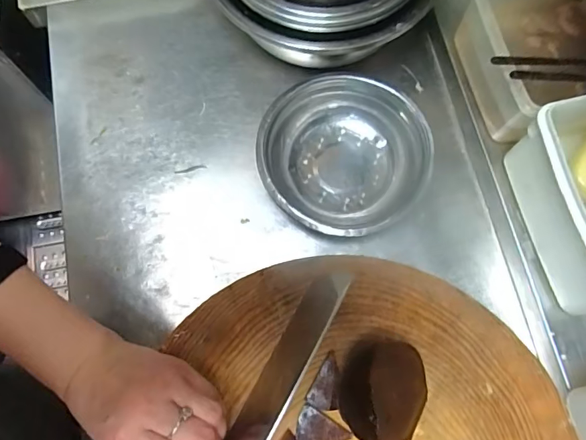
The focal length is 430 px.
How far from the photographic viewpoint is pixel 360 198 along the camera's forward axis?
0.492 meters

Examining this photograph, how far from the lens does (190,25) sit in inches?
21.90

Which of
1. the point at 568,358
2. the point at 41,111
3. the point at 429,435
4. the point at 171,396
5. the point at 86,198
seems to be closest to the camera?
the point at 171,396

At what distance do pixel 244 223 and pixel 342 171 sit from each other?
132mm

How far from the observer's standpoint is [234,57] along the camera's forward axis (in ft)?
1.775

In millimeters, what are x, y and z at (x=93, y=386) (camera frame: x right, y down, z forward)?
(-140, 117, 300)

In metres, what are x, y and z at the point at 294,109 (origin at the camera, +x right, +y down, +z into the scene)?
(0.002, -0.125, 0.487)

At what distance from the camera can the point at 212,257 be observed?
483 mm

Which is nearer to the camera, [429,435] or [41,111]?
[429,435]

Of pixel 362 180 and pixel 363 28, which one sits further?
pixel 362 180

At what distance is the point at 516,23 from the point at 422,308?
0.375 meters

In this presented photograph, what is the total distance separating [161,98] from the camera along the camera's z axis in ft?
1.732

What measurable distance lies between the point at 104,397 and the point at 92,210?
26.1 cm

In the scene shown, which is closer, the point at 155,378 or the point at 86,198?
the point at 155,378

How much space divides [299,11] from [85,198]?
1.034 ft

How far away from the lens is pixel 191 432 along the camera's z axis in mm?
284

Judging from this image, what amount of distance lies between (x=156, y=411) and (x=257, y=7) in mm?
382

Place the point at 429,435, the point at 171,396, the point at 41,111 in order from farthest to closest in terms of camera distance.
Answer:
1. the point at 41,111
2. the point at 429,435
3. the point at 171,396

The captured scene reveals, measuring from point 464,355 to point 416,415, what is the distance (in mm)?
66

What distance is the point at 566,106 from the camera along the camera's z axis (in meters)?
0.395

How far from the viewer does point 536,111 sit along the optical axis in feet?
1.331

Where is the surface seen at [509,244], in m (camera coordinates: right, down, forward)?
(0.240, 0.027, 0.474)

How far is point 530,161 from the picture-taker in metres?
0.421
